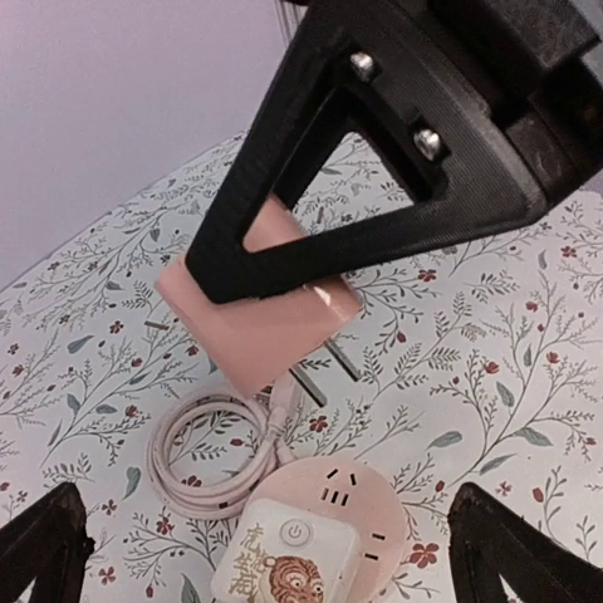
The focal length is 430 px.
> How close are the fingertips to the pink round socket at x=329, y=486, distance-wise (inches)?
6.5 in.
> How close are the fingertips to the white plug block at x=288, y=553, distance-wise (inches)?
3.8 in.
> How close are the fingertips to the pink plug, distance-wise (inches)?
1.7 in.
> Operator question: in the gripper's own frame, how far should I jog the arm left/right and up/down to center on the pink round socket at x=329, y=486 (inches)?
Right by 1.5 in, down by 4.7 in.
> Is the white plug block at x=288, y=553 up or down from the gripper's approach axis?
Down.
